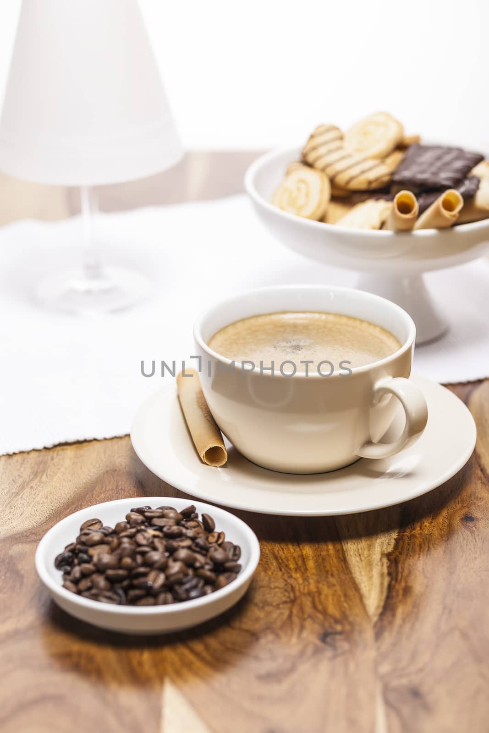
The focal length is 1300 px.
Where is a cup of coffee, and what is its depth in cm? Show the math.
Position in the image: (310, 375)
Endpoints: (195, 353), (422, 397)
Size in pixels = √((422 − 195)² + (397 − 353)²) = 231 px
True size ≈ 10.7 cm
Depth = focal length × true size / size in pixels = 1300 × 10.7 / 231 = 60.2 cm
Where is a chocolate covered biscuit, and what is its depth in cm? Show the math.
Position in the image: (434, 167)
Endpoints: (392, 174), (482, 158)
Size in pixels = √((482 − 392)² + (174 − 158)²) = 91 px
True size ≈ 5.5 cm
Depth = focal length × true size / size in pixels = 1300 × 5.5 / 91 = 78.6 cm
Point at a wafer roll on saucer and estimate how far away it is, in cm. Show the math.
Position in the image: (200, 420)
Endpoints: (181, 372), (217, 465)
Size in pixels = √((217 − 181)² + (465 − 372)²) = 100 px
True size ≈ 4.9 cm
Depth = focal length × true size / size in pixels = 1300 × 4.9 / 100 = 63.7 cm
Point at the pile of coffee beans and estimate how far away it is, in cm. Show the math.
Position in the image: (150, 559)
Endpoints: (54, 564), (240, 551)
Size in pixels = √((240 − 54)² + (564 − 551)²) = 186 px
True size ≈ 7.7 cm
Depth = focal length × true size / size in pixels = 1300 × 7.7 / 186 = 53.8 cm
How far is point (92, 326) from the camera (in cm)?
79.7
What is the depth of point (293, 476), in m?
0.602
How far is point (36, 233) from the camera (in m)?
0.955
